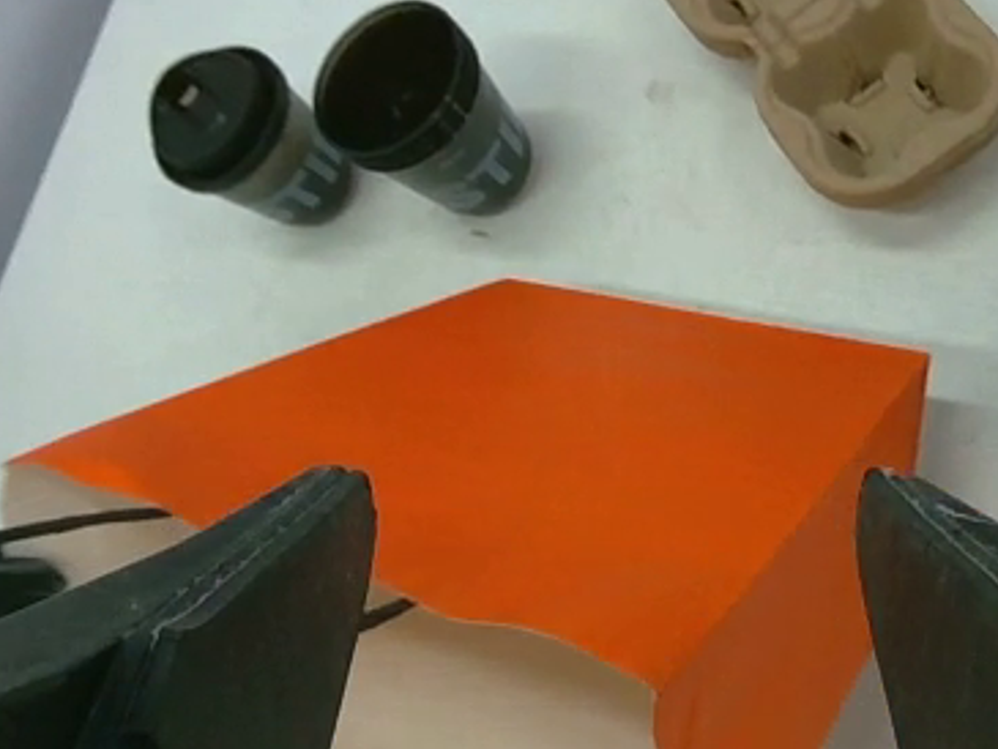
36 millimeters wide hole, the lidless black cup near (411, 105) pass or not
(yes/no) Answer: No
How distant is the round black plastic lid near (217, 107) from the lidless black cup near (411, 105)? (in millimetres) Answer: Approximately 115 millimeters
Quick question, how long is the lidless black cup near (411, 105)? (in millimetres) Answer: Approximately 125 millimeters
